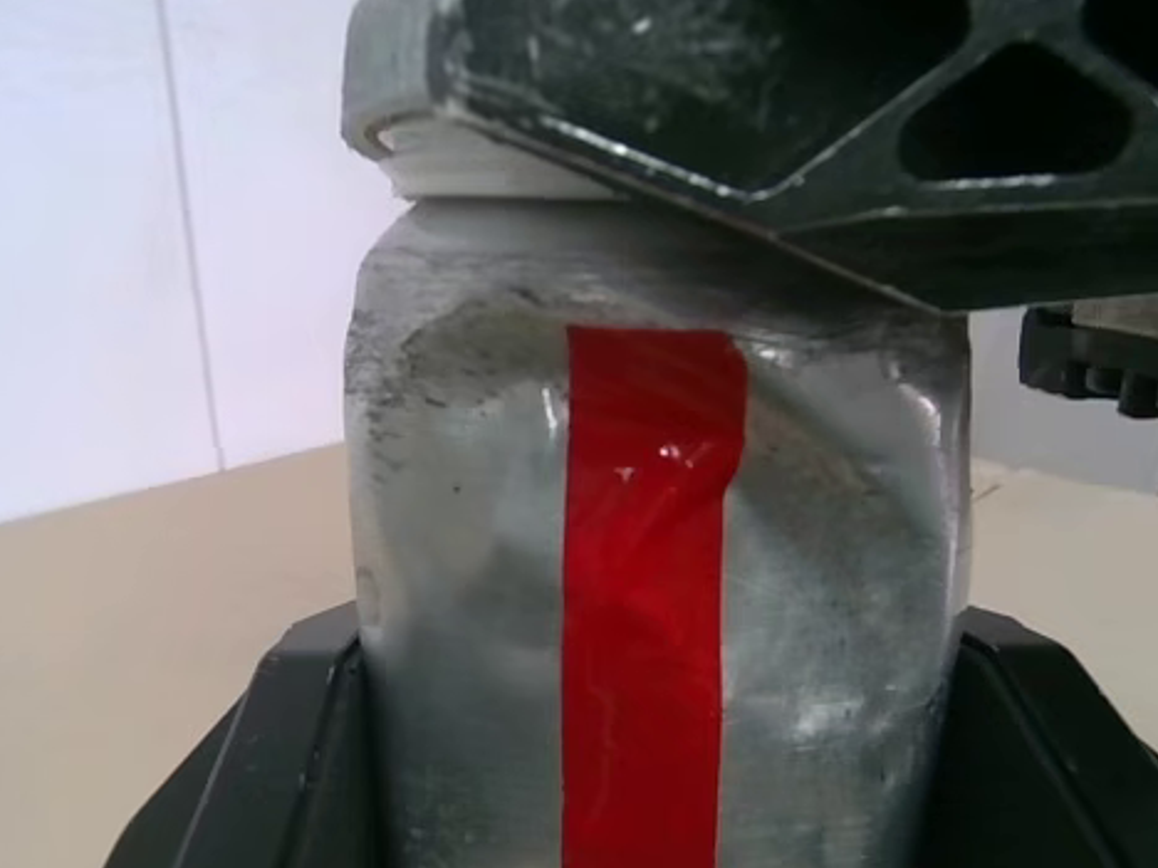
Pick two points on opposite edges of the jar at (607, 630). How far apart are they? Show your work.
Actual size ~ 4.6 cm
Endpoints: (361, 625), (952, 638)
Size in pixels = sqrt((952 - 361)**2 + (638 - 625)**2) = 591 px
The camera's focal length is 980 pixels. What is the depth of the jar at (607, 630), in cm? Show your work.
Distance from the camera = focal length * actual size / size in pixels = 980 * 4.6 / 591 = 7.6 cm
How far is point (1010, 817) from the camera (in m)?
0.071
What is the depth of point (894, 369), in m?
0.065
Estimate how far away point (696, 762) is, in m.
0.071
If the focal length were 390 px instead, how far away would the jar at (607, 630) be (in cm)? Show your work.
Distance from the camera = focal length * actual size / size in pixels = 390 * 4.6 / 591 = 3.0 cm
